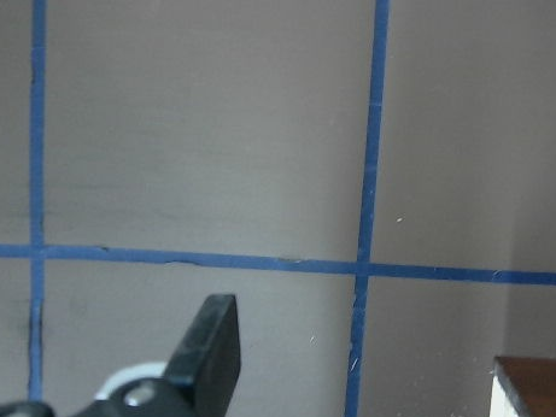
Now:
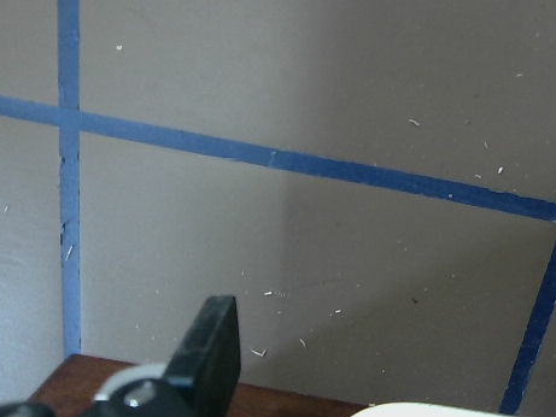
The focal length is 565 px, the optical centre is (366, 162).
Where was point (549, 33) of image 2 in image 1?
out of view
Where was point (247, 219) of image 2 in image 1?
[479, 320]
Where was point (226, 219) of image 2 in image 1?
[465, 322]
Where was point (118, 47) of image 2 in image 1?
[399, 220]
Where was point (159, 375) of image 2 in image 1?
on the gripper
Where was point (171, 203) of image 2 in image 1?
[429, 316]
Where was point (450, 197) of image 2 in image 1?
out of view
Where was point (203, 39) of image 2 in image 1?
[451, 209]
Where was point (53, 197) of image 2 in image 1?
[347, 324]
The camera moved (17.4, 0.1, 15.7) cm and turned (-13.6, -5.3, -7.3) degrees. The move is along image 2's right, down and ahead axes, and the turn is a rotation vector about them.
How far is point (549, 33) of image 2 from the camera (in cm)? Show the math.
Same point in image 1: out of view, so can't triangulate
Estimated depth ~ 23.3 cm
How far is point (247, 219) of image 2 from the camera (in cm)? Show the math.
Same point in image 1: (479, 320)
Lens distortion: small
Without the rotation = (479, 320) rotated by (13.6, 5.3, 7.3) degrees = (517, 200)
Shift in x = 517 - 247 = 270 px
Pixels from centre = 517 - 366 = 151 px
Depth = (focal length * move right - pixels from centre * move ahead) / shift = (565 * 17.4 - 151 * 15.7) / 270 = (9831 - 2370.7) / 270 = 7460.3 / 270 = 27.6 cm
